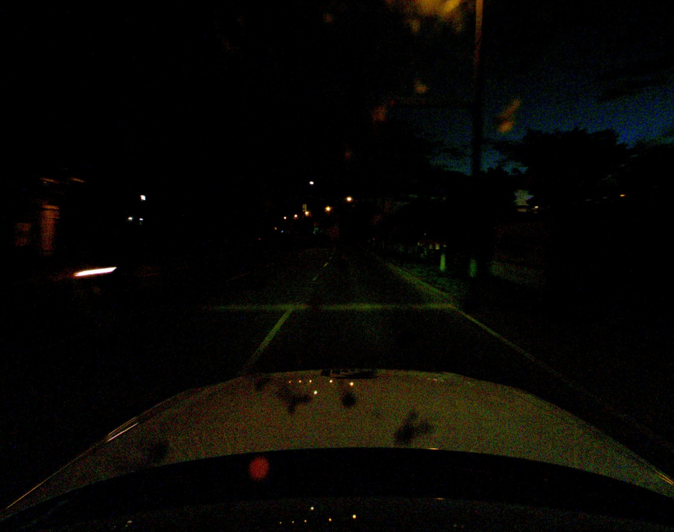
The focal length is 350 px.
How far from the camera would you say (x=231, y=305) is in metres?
7.96

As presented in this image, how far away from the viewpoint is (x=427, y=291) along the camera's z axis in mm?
9656

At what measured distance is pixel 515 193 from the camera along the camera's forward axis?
39.2 meters

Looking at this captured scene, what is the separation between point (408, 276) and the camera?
13340mm

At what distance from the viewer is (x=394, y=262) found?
19.0m

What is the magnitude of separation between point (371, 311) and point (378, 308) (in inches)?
12.5

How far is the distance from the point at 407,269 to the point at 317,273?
12.9ft

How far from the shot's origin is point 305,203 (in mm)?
49894

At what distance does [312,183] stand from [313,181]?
0.35 m

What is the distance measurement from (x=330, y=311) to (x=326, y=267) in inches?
398

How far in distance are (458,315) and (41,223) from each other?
16.1 m

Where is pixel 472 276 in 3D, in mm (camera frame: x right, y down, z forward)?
(4480, 330, 11352)

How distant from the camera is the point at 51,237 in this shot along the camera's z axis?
13.8 metres

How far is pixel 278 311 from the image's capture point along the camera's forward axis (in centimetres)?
720

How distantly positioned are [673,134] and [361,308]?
70.4 ft

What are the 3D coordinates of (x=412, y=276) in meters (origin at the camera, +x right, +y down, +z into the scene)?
(2.89, 0.39, 13.02)

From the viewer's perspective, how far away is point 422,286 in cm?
1065

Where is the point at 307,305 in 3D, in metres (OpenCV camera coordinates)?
(-0.64, 0.87, 7.92)
